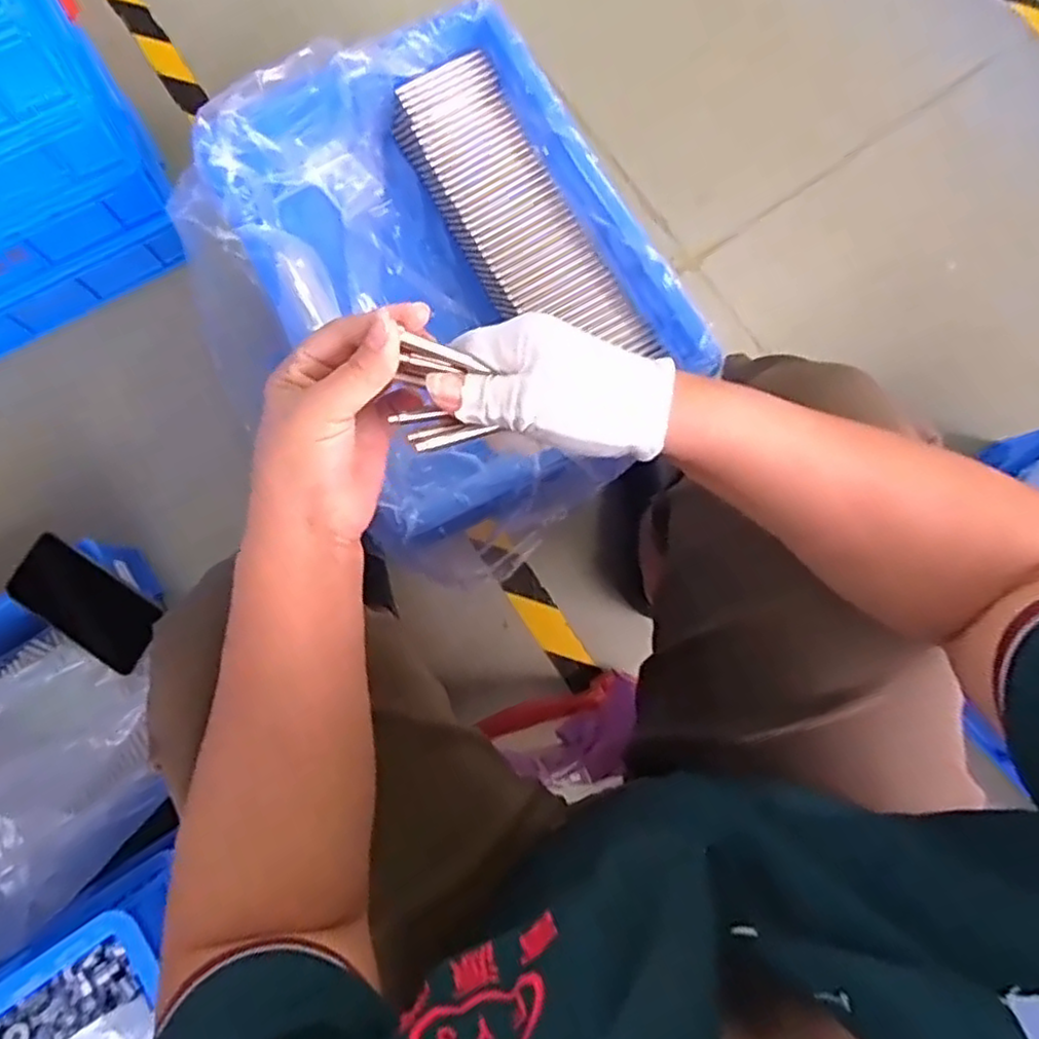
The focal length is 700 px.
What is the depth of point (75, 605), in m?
0.716
